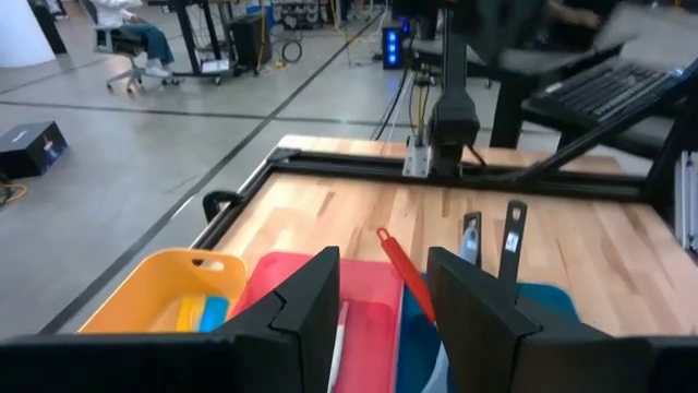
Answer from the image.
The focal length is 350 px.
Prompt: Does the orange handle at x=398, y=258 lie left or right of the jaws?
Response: right

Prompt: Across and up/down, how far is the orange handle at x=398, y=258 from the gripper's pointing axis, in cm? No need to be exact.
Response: 4 cm right; 15 cm down

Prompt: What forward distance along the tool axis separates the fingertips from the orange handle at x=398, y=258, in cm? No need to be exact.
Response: approximately 28 cm

